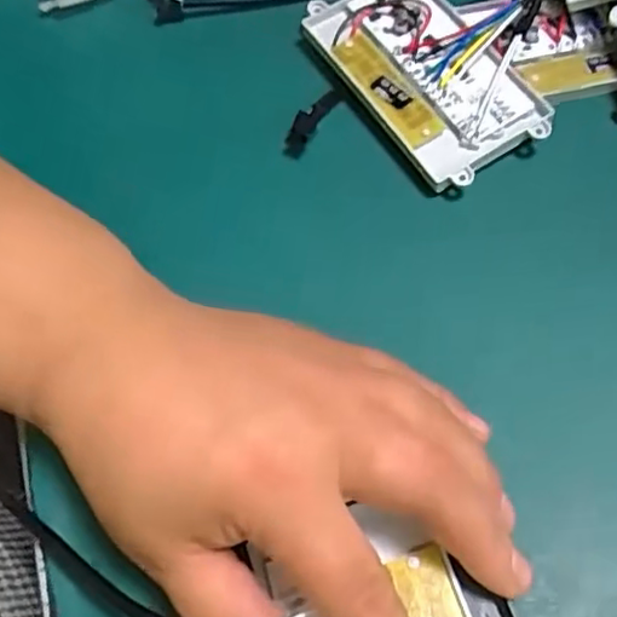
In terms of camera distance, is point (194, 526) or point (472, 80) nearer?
point (194, 526)

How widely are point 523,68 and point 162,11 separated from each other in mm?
176

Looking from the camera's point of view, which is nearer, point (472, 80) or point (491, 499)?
point (491, 499)

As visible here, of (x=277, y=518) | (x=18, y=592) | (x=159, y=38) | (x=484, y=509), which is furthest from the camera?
(x=159, y=38)

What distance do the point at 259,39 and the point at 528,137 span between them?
0.456 ft

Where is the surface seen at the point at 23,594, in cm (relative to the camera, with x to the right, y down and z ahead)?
(-11.2, 11.3, 29.8)

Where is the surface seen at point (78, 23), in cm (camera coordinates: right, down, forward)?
(-11.3, -14.0, 36.8)

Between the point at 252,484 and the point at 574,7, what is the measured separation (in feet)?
0.861

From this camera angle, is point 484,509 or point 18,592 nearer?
point 484,509

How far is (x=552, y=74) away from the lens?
32.3 centimetres

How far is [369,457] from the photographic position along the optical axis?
0.212m

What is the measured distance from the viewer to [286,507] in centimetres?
20.2

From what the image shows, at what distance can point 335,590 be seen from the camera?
20.5 cm

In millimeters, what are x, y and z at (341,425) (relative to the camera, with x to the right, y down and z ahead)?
(10, 34, 214)

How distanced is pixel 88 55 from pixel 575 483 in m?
0.297

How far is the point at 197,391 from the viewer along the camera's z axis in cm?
21.2

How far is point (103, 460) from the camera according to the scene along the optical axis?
8.33 inches

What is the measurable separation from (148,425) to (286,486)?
42mm

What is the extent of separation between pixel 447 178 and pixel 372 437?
129 mm

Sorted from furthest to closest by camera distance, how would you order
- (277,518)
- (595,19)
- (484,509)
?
(595,19), (484,509), (277,518)

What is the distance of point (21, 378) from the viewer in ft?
0.735

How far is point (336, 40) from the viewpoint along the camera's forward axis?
339 mm

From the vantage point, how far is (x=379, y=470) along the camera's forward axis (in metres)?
0.212
